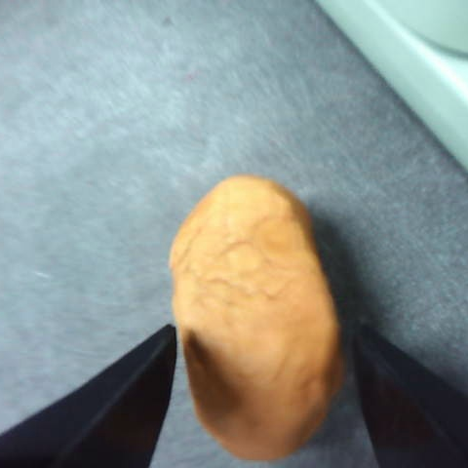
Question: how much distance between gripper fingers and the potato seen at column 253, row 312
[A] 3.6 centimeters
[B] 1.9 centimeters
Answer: [B] 1.9 centimeters

